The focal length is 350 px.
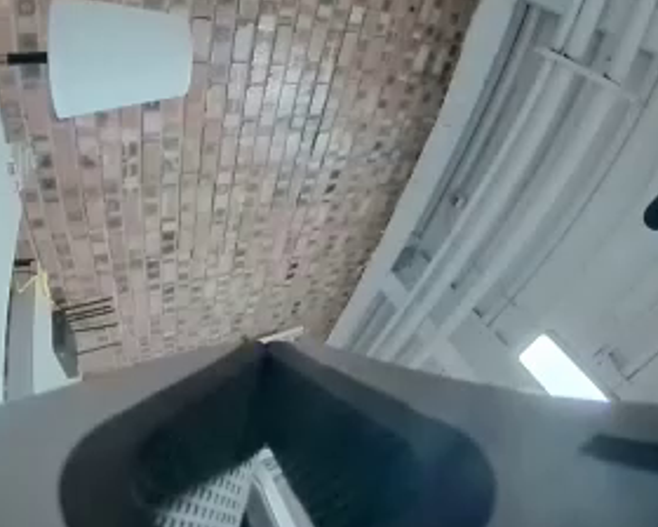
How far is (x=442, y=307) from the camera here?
8.889ft

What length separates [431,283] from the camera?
2.512 metres

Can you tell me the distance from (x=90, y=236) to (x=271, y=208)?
0.790m

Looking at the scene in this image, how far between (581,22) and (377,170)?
1.227 metres

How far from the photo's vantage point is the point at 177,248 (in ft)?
4.870

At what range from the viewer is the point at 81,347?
5.461ft

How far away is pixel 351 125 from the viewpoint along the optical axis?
4.888 ft

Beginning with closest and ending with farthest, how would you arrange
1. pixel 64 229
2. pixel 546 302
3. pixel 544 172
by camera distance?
pixel 64 229 → pixel 544 172 → pixel 546 302

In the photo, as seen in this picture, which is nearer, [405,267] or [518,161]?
[518,161]

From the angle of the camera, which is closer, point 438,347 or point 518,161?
point 518,161

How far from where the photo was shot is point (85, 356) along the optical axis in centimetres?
174.6

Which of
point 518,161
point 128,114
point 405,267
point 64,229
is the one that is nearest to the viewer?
point 128,114

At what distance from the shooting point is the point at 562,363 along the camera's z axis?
159.1 cm

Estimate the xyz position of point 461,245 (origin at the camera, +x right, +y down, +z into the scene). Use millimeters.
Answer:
(803, -84, 2173)

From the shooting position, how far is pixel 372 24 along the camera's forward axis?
1148mm

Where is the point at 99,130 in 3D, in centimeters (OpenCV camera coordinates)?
(-71.3, -38.4, 90.9)

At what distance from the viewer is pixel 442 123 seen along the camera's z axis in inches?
72.40

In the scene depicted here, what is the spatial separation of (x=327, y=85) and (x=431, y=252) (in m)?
2.091

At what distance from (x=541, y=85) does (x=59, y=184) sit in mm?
2118

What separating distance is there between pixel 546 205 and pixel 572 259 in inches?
25.88

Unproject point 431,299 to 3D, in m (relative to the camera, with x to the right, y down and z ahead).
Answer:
(0.692, 0.260, 2.501)

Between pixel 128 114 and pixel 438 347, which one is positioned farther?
pixel 438 347

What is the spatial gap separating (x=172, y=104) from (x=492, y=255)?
2348mm
